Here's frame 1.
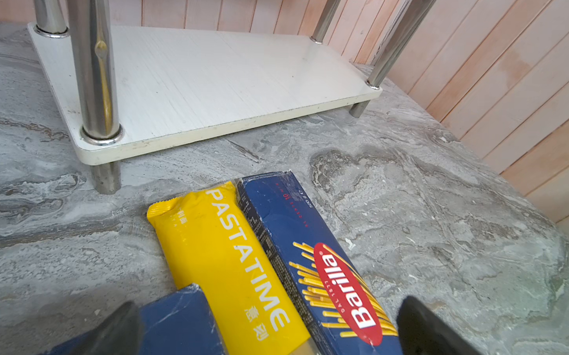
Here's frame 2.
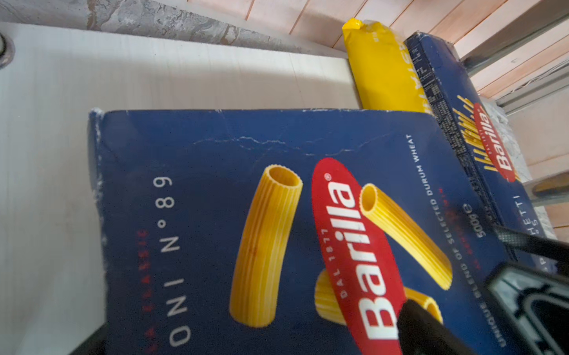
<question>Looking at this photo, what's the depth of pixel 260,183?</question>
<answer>~10.5 cm.</answer>
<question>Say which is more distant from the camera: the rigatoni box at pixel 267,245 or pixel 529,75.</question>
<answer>Pixel 529,75.</answer>
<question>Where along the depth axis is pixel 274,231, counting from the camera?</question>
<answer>~10.1 cm.</answer>
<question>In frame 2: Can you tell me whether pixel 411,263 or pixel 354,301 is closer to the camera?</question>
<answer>Pixel 354,301.</answer>
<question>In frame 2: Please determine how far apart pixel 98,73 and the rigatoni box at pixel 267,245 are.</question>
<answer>~15.5 cm.</answer>
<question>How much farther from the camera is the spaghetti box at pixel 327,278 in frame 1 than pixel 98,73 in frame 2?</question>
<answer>7.3 cm.</answer>
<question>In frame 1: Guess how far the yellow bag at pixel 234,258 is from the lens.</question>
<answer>~22.0 cm.</answer>
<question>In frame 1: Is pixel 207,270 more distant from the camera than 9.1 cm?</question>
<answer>Yes.</answer>
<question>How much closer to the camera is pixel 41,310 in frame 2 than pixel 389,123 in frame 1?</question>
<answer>46.9 cm.</answer>
